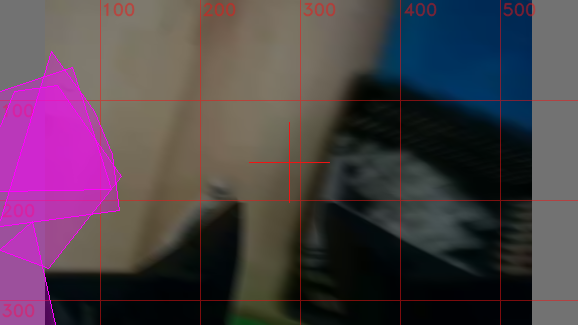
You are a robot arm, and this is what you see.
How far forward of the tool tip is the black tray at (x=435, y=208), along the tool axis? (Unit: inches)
Approx. 2.6 inches
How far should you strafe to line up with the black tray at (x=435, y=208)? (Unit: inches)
Right: 4.0 inches
